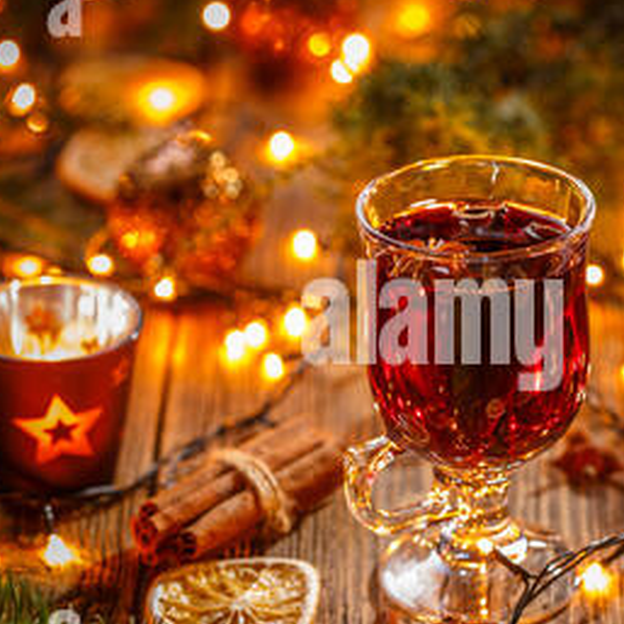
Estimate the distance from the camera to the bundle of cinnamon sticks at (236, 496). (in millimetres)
That's 648mm.
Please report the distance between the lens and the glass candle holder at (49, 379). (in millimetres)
Maybe 636mm.
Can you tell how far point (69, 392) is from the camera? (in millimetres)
Point (69, 392) sits about 641mm away.
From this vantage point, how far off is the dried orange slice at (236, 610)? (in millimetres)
It's 608mm away.
